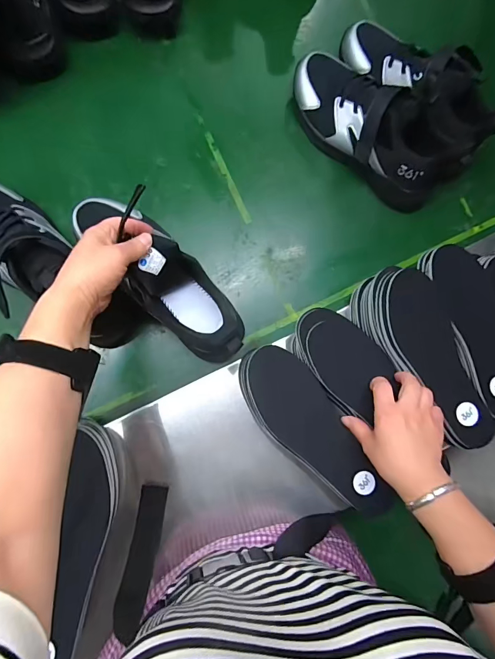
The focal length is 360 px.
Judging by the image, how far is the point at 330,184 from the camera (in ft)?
1.726

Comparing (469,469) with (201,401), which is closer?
(201,401)

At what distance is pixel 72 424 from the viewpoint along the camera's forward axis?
279mm

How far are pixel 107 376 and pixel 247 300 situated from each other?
216 mm

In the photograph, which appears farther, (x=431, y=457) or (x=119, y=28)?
(x=119, y=28)

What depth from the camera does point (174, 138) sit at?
0.508m

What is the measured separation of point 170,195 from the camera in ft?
1.629

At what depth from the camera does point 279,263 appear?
512 millimetres

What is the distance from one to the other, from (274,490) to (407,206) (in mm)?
459

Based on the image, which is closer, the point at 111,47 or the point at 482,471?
the point at 111,47

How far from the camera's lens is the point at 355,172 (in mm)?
516

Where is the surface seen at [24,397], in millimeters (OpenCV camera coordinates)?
(-155, 47, 247)

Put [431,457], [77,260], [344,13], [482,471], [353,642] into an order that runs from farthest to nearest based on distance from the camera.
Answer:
[482,471], [344,13], [431,457], [77,260], [353,642]

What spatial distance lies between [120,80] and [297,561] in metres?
0.628

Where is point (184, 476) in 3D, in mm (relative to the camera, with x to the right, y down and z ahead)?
(-102, 240, 580)

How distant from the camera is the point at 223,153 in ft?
1.701

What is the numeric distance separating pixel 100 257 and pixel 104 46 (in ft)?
1.265

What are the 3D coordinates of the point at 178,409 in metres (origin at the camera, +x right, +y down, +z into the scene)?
(-0.116, 0.133, 0.595)

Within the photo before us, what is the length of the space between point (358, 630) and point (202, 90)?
0.628 metres

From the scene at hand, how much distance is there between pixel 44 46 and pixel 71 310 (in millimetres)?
394

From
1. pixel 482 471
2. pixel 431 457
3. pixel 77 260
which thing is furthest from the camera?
pixel 482 471

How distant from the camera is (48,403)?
25.4 centimetres

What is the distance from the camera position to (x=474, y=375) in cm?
42.9
